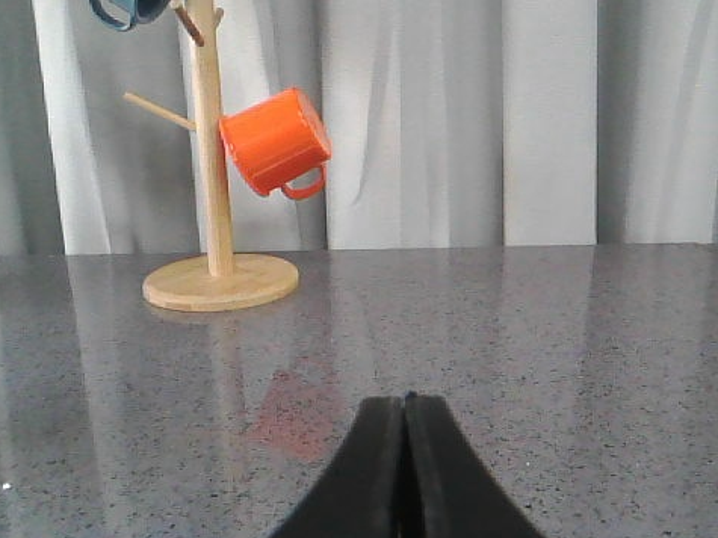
If you measured straight from the point at (300,387) to the orange mug at (277,142) with a ruler, what would you get (mm)?
220 millimeters

Estimate the distance from the camera to the wooden mug tree at (210,124). I need it in mm.
632 millimeters

Please estimate how far the wooden mug tree at (210,124) lies from the point at (369,179). I need it in mm.
179 millimeters

What's the distance to the orange mug at (277,142) from the camera position (mm)?
599 millimeters

